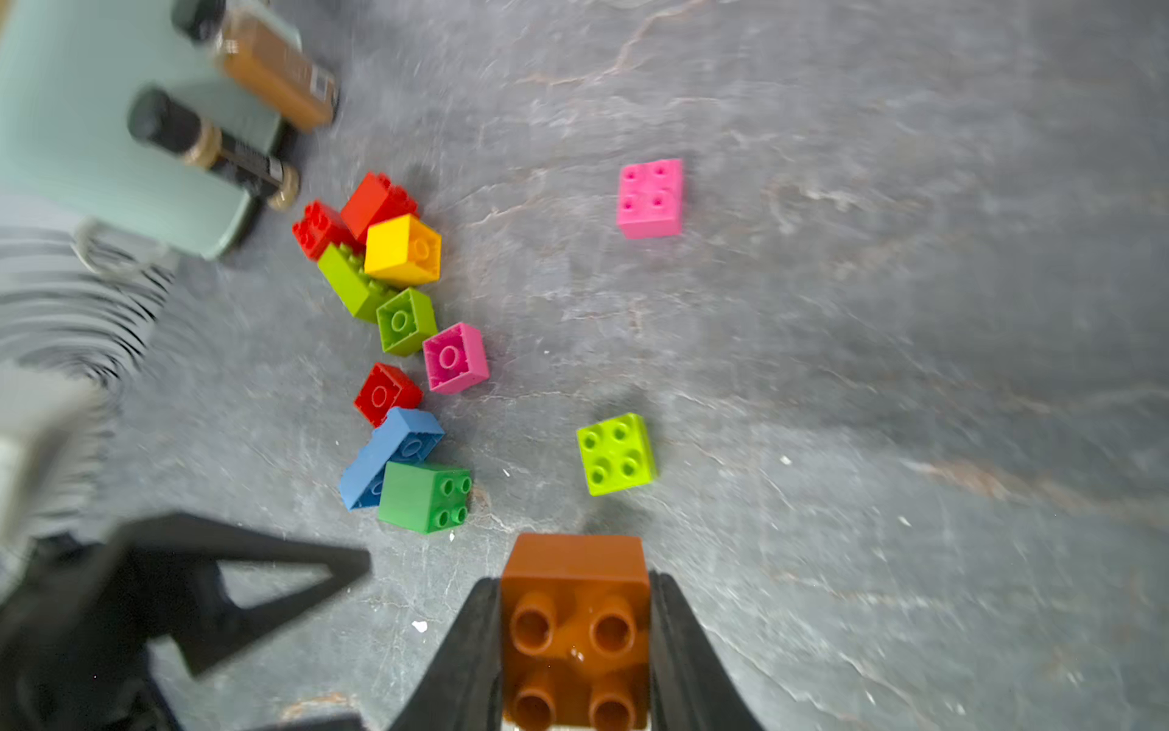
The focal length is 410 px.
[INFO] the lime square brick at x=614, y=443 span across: 0.03 meters
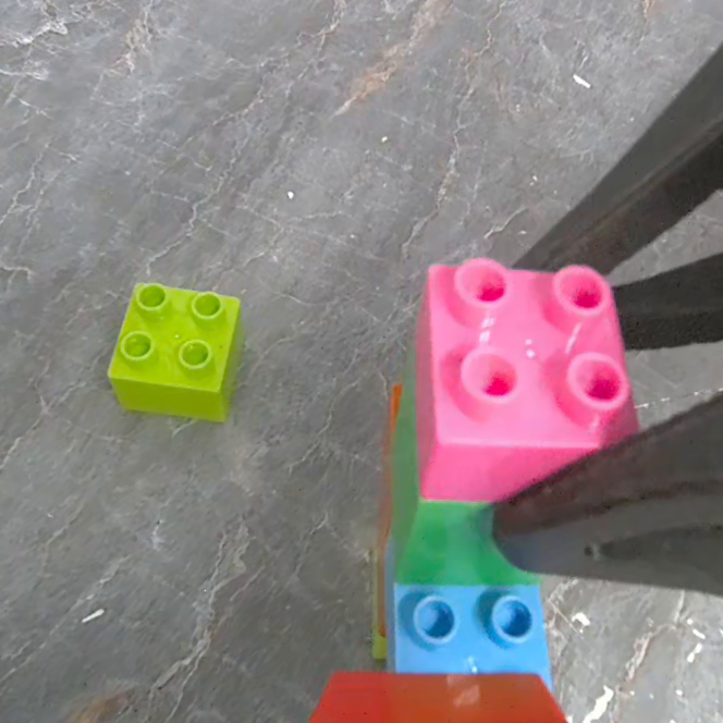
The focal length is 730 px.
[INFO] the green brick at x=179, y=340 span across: 0.03 meters
